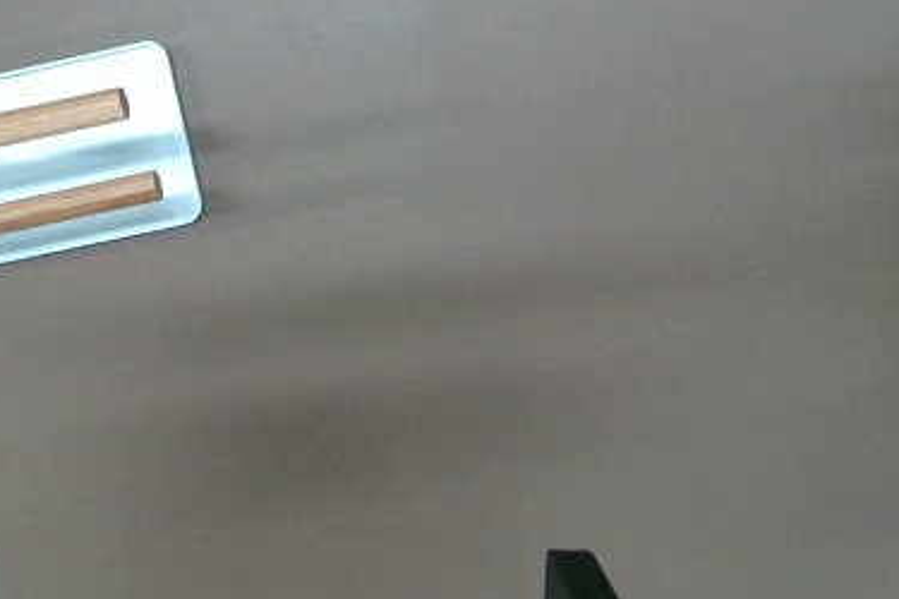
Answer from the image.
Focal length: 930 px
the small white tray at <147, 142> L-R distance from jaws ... 97mm left.
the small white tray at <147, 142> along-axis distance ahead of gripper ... 377mm.
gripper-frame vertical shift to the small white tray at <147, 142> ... 71mm up.
